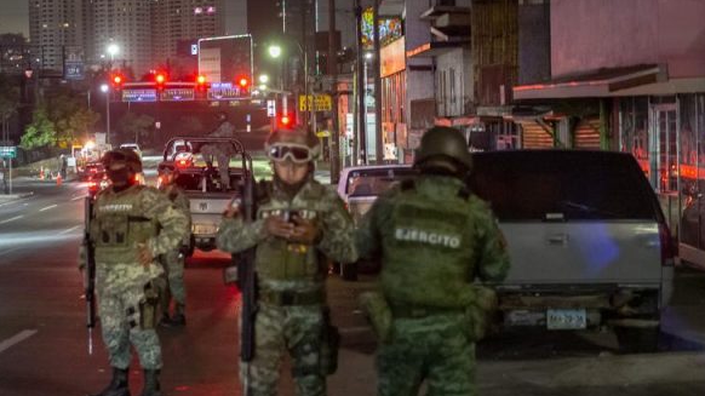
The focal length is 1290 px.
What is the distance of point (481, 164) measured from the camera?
40.5 ft

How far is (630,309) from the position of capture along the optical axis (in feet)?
38.4

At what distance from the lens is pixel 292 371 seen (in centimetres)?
673

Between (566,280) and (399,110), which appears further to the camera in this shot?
(399,110)

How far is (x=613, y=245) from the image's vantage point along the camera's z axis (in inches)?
453

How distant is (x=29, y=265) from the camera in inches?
918

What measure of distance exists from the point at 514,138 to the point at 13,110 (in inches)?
1345

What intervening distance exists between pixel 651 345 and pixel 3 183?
2498 inches

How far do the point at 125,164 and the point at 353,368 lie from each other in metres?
3.44

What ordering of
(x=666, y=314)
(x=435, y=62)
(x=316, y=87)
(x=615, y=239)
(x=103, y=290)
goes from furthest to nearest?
(x=316, y=87) → (x=435, y=62) → (x=666, y=314) → (x=615, y=239) → (x=103, y=290)

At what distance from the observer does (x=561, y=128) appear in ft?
93.5

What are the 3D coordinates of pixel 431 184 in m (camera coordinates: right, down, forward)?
(0.38, -0.06, 6.26)

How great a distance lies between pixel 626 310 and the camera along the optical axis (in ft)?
38.4

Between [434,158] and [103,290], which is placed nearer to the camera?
[434,158]

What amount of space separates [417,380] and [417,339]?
0.22 meters

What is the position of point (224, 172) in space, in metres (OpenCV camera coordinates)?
(-2.41, -0.48, 24.24)

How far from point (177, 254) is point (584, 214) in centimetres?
469

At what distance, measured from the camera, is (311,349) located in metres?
6.68

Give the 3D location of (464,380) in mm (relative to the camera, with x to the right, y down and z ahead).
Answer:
(526, 862, 6141)

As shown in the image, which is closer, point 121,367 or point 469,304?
point 469,304

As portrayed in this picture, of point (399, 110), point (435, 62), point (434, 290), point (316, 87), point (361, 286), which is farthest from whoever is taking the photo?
point (316, 87)

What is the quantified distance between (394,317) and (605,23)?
16.8 m

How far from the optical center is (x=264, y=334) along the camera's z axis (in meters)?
6.72
